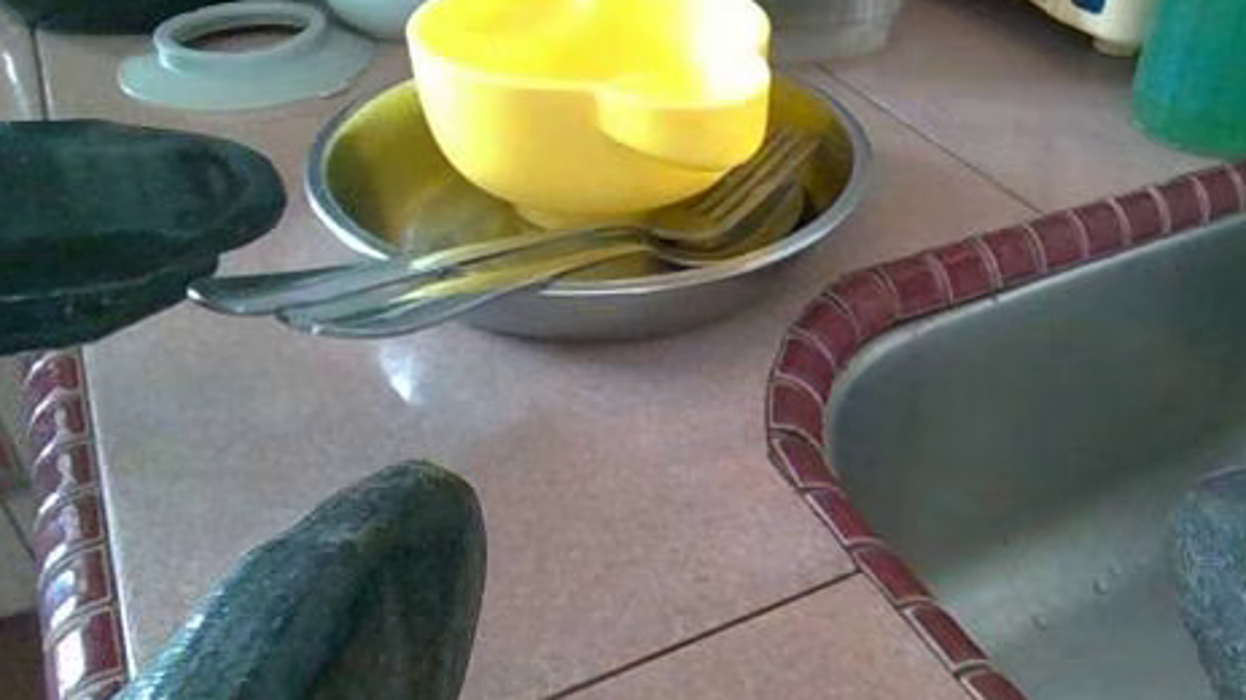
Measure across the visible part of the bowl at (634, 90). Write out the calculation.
True size ≈ 10.0 cm
Edges: (418, 90), (768, 90)
Apparent size = 768 − 418 = 350 px
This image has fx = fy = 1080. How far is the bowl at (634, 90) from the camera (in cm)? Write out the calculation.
Distance from the camera = focal length × true size ÷ apparent size = 1080 × 10.0 ÷ 350 = 30.9 cm
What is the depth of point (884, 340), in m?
0.318
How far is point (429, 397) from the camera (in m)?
0.273
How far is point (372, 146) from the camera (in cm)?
32.6
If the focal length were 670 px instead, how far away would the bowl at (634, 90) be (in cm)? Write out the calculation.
Distance from the camera = focal length × true size ÷ apparent size = 670 × 10.0 ÷ 350 = 19.1 cm
